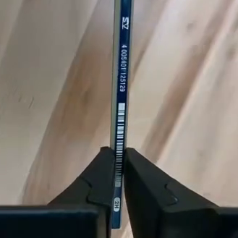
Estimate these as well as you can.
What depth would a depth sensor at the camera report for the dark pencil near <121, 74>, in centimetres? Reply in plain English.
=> In camera coordinates, the dark pencil near <121, 74> has a depth of 9.8 cm.
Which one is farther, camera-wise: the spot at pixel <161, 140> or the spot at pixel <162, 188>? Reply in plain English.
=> Of the spot at pixel <161, 140> and the spot at pixel <162, 188>, the one with the larger depth is the spot at pixel <161, 140>.
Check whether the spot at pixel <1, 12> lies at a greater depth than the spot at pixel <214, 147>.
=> nope
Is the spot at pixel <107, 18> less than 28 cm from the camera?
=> yep
